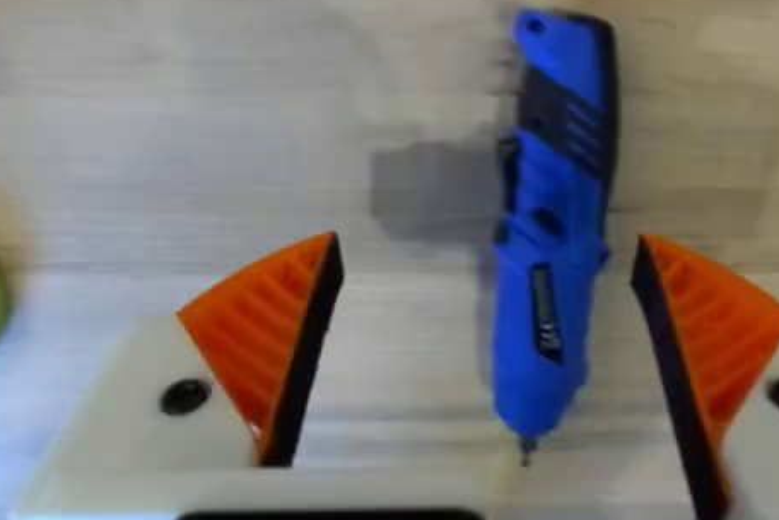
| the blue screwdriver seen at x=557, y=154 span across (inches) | 2.0 |
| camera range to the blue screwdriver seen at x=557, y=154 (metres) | 0.273 |
